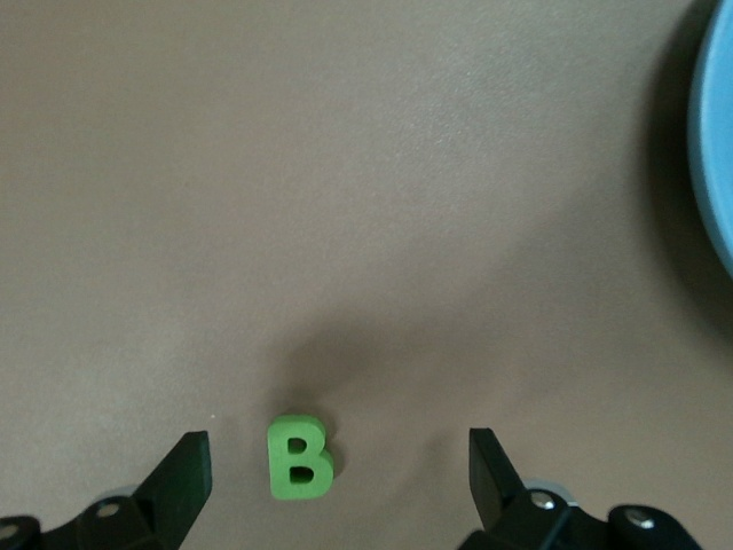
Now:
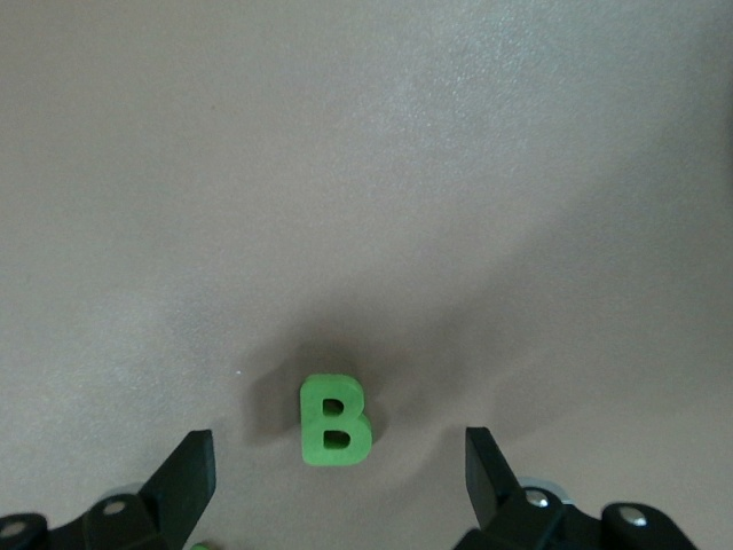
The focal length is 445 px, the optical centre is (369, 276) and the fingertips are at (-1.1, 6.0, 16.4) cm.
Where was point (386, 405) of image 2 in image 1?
[346, 440]
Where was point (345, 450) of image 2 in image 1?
[309, 484]
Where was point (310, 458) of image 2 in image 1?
[279, 493]
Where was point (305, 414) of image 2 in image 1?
[272, 453]
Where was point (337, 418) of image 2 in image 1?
[301, 455]
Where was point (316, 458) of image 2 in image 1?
[284, 493]
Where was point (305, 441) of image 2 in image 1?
[273, 478]
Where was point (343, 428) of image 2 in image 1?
[307, 464]
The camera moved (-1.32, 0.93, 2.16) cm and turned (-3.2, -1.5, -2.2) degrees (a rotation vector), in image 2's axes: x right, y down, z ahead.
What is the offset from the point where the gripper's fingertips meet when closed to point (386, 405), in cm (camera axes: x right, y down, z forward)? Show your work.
In image 1: (346, 440)
Lens distortion: small
With the camera's turn undone = (346, 440) rotated by (3.2, 1.5, 2.2) degrees = (352, 411)
Shift in x = 352 − 386 = -34 px
Pixels from centre = 352 − 369 = -17 px
Depth = (focal length × move right − pixels from centre × move ahead) / shift = (445 × (-1.32) − (-17) × 2.16) / (-34) = (-587.4 − (-36.72)) / (-34) = -550.68 / (-34) = 16.2 cm
Right of the camera = (x − centre x) × depth / focal length = (386 − 369) × 16.2 / 445 = 0.6 cm
Down from the camera = (y − centre y) × depth / focal length = (405 − 276) × 16.2 / 445 = 4.7 cm
Offset = (right, down, depth) − fingertips = (0.6, 4.7, 16.2) − (-1.1, 6.0, 16.4) = (1.7, -1.3, -0.2) cm
Between the fingers? maybe
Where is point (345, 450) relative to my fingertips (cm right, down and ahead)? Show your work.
In image 1: (309, 484)
Lens distortion: small
With the camera's turn undone = (309, 484) rotated by (3.2, 1.5, 2.2) degrees = (315, 452)
Shift in x = 315 − 345 = -30 px
Pixels from centre = 315 − 369 = -54 px
Depth = (focal length × move right − pixels from centre × move ahead) / shift = (445 × (-1.32) − (-54) × 2.16) / (-30) = (-587.4 − (-116.64)) / (-30) = -470.76 / (-30) = 15.7 cm
Right of the camera = (x − centre x) × depth / focal length = (345 − 369) × 15.7 / 445 = -0.8 cm
Down from the camera = (y − centre y) × depth / focal length = (450 − 276) × 15.7 / 445 = 6.1 cm
Offset = (right, down, depth) − fingertips = (-0.8, 6.1, 15.7) − (-1.1, 6.0, 16.4) = (0.3, 0.1, -0.7) cm
Between the fingers? yes
